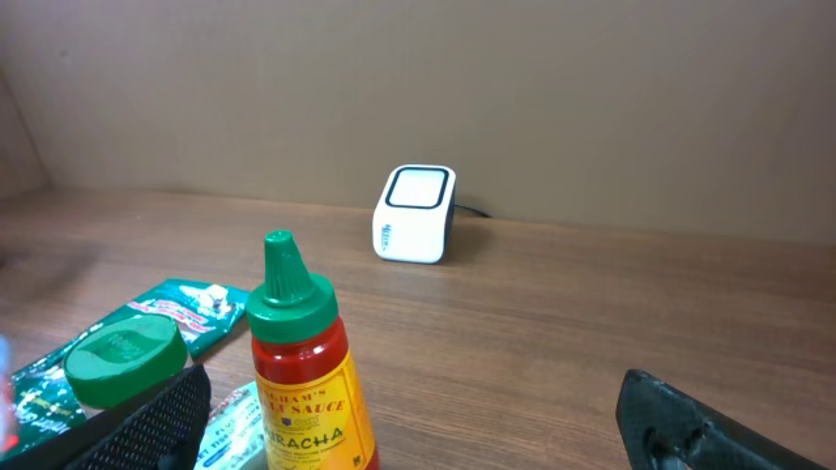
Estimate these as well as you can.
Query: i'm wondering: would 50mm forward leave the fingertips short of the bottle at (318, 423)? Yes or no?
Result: yes
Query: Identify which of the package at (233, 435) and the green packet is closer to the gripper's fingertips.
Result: the package
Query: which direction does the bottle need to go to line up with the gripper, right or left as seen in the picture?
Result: right
